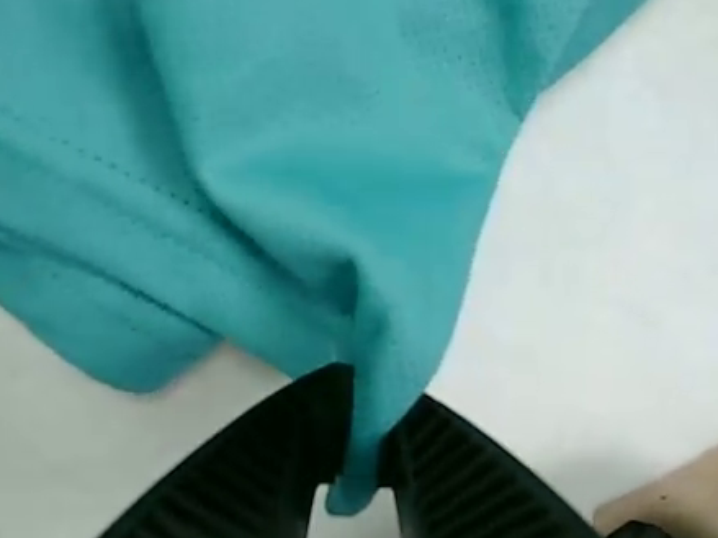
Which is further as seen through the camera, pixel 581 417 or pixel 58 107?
pixel 581 417

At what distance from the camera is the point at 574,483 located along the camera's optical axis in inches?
6.66

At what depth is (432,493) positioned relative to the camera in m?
0.103

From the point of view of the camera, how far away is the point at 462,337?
6.04 inches

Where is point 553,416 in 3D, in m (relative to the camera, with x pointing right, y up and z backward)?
(0.043, -0.033, -0.161)

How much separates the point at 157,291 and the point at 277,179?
0.032 meters

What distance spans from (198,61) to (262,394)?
0.070m

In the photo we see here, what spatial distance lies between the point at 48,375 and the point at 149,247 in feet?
0.137

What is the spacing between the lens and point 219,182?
0.416ft

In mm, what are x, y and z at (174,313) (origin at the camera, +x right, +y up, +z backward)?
(-35, -8, -142)

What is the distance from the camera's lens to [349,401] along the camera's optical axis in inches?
4.94

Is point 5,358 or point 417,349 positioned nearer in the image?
point 417,349

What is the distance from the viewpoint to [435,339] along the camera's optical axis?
13.1 centimetres

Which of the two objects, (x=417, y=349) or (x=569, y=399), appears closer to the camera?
(x=417, y=349)

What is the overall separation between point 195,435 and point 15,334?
4.2cm

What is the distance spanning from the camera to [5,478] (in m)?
0.168

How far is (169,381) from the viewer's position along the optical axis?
15.6 cm

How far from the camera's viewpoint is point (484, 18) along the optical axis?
0.124m

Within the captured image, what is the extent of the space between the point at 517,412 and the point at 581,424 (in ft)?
0.049

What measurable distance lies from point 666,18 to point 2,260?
12.8cm

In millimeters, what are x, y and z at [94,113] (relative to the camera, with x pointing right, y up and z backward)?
(-46, 27, -131)
